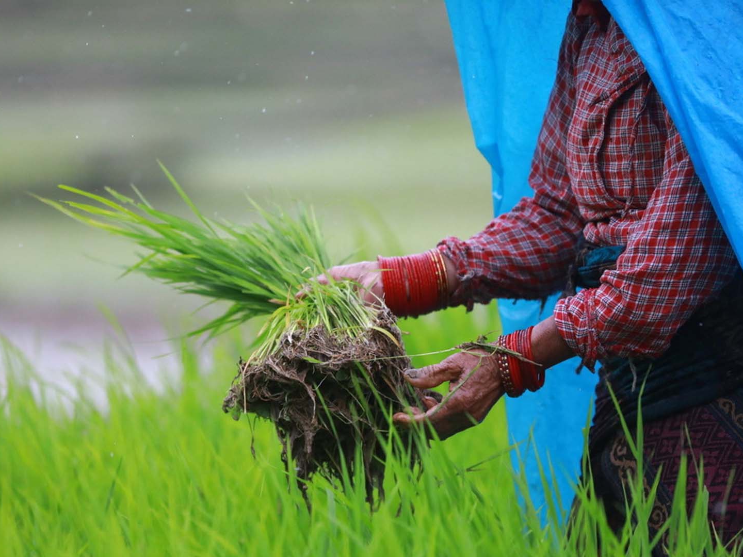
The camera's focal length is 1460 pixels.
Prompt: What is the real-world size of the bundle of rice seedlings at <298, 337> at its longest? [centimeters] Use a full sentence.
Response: The physical length of the bundle of rice seedlings at <298, 337> comes to roughly 49.9 cm.

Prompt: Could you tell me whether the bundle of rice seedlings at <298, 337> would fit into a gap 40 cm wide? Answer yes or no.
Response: yes

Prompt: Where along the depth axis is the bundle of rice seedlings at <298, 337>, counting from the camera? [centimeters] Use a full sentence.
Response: The bundle of rice seedlings at <298, 337> lies at roughly 160.4 cm from the camera.

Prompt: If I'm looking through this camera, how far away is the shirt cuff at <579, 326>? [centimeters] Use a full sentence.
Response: From where the picture was taken, the shirt cuff at <579, 326> is about 153.1 cm away.

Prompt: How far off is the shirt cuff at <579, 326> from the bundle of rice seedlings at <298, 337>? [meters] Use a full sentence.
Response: The real-world distance between the bundle of rice seedlings at <298, 337> and the shirt cuff at <579, 326> is approximately 0.307 m.

